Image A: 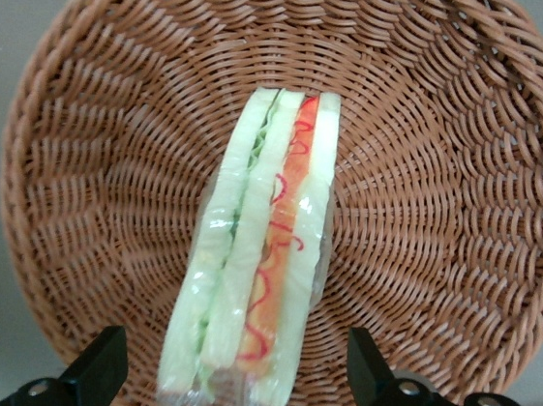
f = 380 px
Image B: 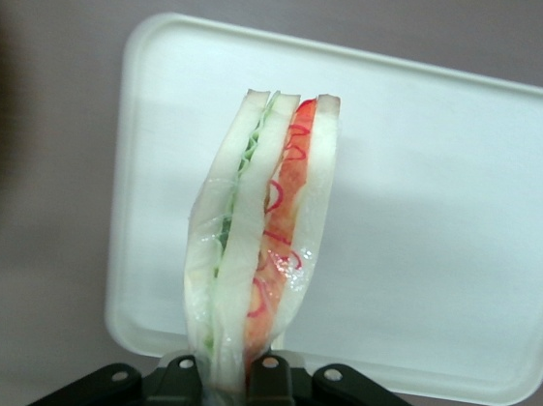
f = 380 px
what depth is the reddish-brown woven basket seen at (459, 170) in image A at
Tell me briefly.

Roughly 22.0 cm from the viewpoint.

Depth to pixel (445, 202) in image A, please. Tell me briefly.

Pixel (445, 202) in image A sits about 22.0 cm away.

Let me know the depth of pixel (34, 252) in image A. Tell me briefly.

That's 20.8 cm.

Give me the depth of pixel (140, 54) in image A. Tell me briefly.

Approximately 20.3 cm.

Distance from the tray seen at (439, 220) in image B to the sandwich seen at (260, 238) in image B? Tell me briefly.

I get 22.1 cm.

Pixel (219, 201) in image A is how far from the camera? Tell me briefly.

About 15.7 cm from the camera.

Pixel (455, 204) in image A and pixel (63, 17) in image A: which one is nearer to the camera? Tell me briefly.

Pixel (63, 17) in image A, I think.

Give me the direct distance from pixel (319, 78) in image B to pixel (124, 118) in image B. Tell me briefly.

About 14.6 cm, straight-line.

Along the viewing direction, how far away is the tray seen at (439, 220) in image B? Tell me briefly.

29.9 cm, roughly.

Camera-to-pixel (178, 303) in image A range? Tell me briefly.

Estimated at 13.5 cm.

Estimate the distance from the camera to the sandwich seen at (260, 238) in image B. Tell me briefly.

About 12.6 cm from the camera.

